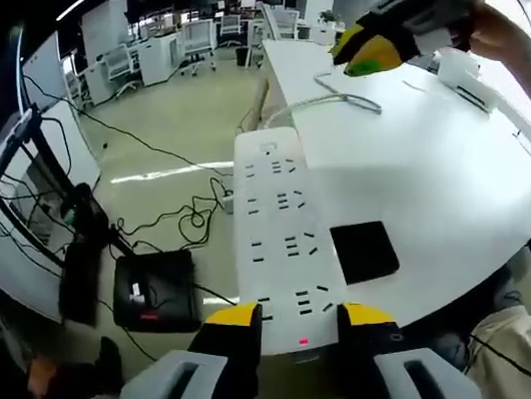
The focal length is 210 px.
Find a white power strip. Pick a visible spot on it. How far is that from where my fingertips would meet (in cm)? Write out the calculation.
Where the fingertips would meet: at (291, 288), depth ≈ 12.4 cm
White power strip: at (289, 271), depth ≈ 14.0 cm
Ahead = object depth - fingertip depth = 14.0 - 12.4 = 1.6 cm
Right of the fingertips ≈ -0.2 cm
Down from the fingertips ≈ -0.7 cm
Total distance = √(ahead² + right² + down²) = √(1.6² + (-0.2)² + (-0.7)²) = 1.8 cm
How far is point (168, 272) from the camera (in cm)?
76.4
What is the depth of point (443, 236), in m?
0.185
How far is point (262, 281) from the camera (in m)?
0.135
